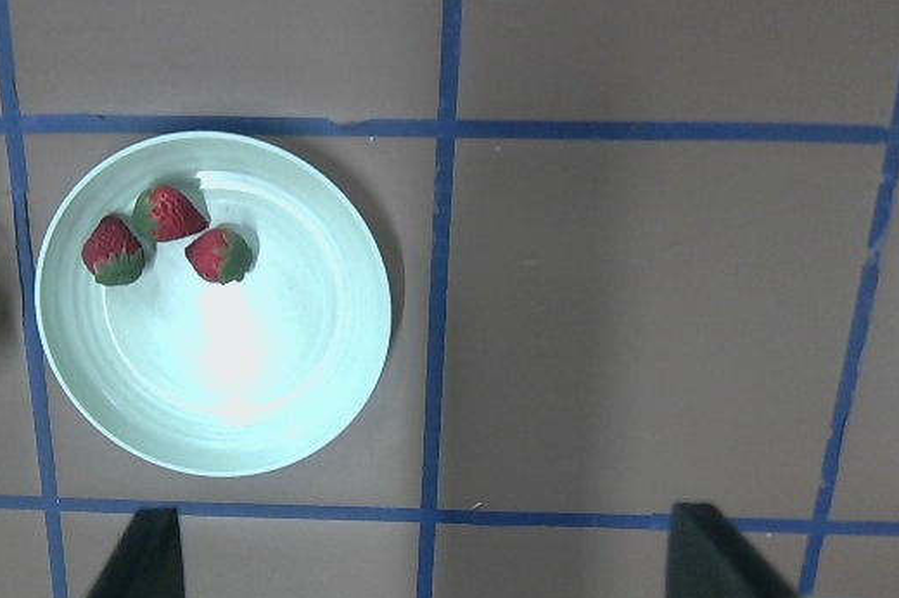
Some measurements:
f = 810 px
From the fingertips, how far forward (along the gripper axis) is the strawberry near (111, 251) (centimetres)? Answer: In the pointing direction, the distance still to close between the jaws and the strawberry near (111, 251) is 27.6 centimetres.
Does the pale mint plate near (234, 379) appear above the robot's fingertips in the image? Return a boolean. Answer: True.
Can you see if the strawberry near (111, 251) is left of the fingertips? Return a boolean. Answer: true
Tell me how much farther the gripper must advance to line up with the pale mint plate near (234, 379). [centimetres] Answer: Along the tool axis, the pale mint plate near (234, 379) sits beyond the tool tip by 30.7 centimetres.
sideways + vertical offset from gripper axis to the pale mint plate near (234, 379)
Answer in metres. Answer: In the gripper frame, pointing the fingers straight at the pale mint plate near (234, 379) calls for a shift of 0.095 metres to the left and 0.057 metres down.
